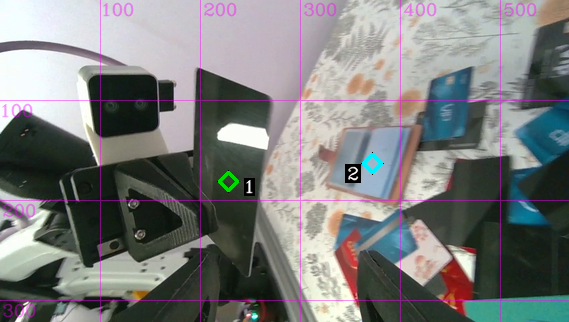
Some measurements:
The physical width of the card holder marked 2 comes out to 10.1 cm.
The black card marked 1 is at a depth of 12.7 cm.
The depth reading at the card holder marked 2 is 39.2 cm.
